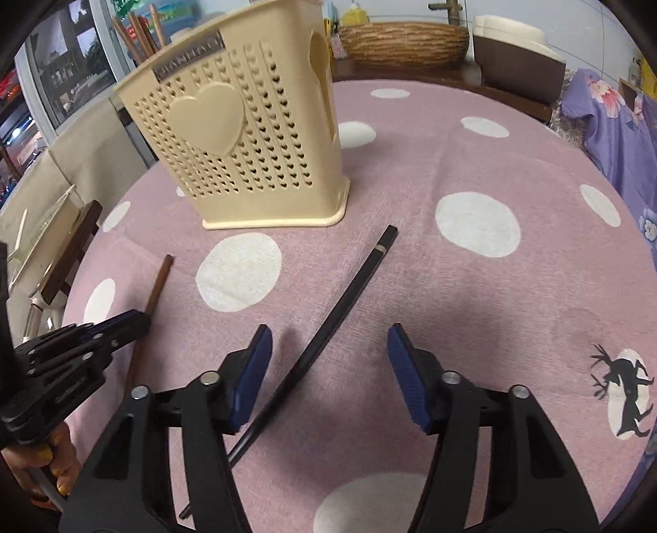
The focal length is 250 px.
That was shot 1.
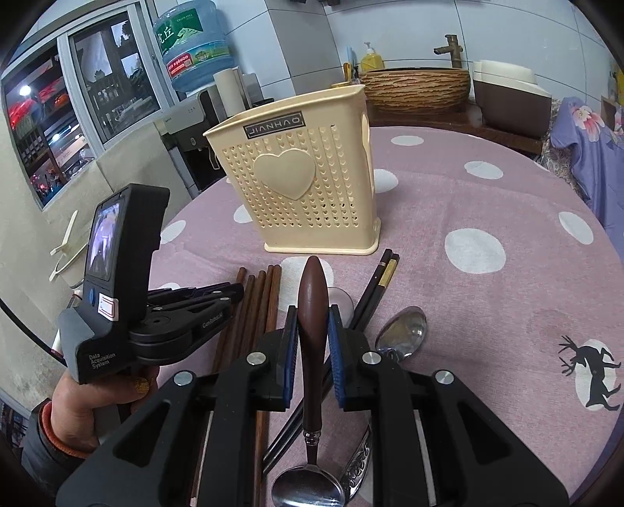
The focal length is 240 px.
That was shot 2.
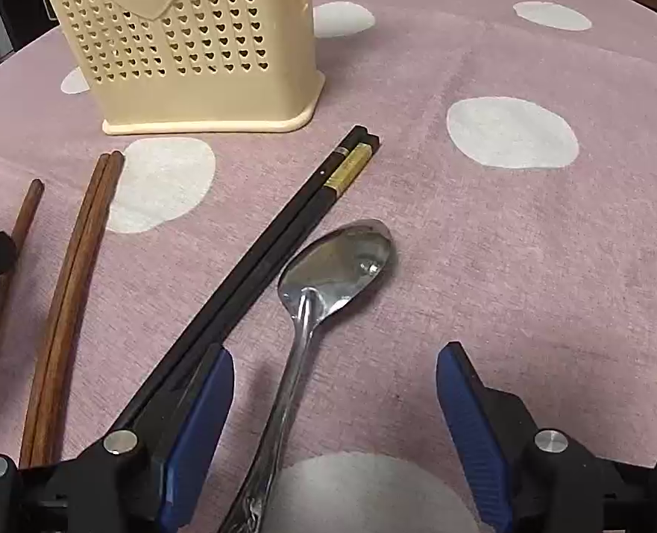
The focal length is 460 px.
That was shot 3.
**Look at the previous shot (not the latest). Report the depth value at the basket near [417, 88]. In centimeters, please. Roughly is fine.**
49 centimeters

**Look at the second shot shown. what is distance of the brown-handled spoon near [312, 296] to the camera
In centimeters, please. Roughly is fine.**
12 centimeters

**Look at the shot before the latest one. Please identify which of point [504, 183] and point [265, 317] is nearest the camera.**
point [265, 317]

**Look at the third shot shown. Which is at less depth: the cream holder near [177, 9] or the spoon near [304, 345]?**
the spoon

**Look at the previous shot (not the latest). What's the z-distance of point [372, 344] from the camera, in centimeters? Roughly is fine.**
17 centimeters

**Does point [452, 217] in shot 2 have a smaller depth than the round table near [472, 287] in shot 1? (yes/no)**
no

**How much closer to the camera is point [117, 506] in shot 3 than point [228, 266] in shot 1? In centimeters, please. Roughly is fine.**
12 centimeters

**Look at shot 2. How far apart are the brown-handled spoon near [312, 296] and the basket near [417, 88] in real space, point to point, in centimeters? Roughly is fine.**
66 centimeters

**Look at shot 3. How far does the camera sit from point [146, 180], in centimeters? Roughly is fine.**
21 centimeters

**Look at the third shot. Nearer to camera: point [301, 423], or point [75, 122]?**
point [301, 423]

